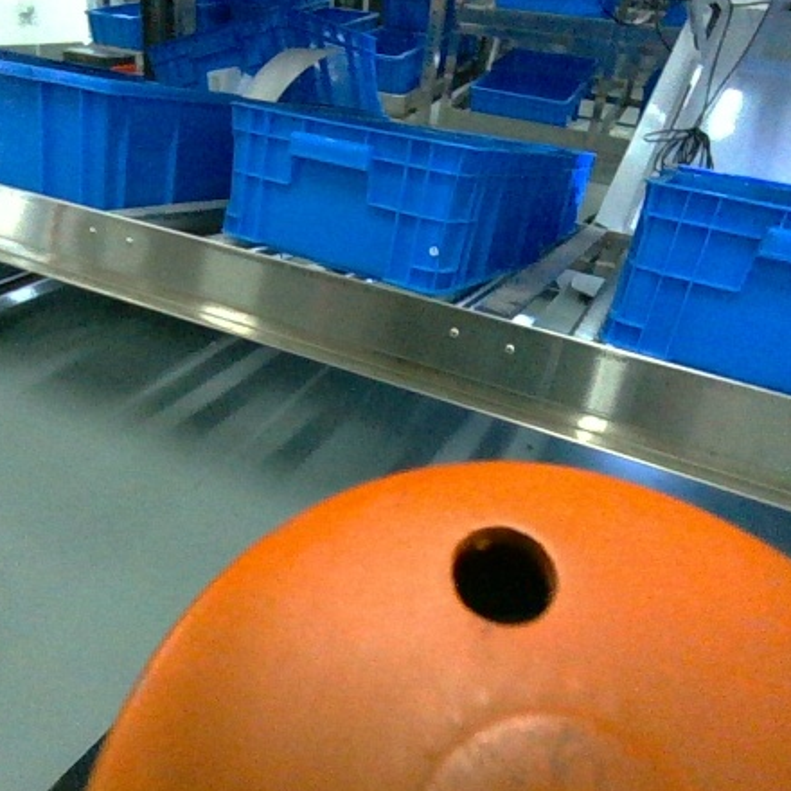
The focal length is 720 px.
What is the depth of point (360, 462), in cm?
113.4
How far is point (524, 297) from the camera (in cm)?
79.1
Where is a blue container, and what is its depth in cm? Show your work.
Pixel: (97, 139)
Edges: (52, 195), (77, 66)
Apparent span = sqrt((77 - 52)^2 + (195 - 66)^2) = 131 px
Real span ≈ 16.7 cm
Distance from the camera = focal length * real span / apparent span = 720 * 16.7 / 131 = 91.8 cm
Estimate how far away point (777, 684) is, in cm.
6.4
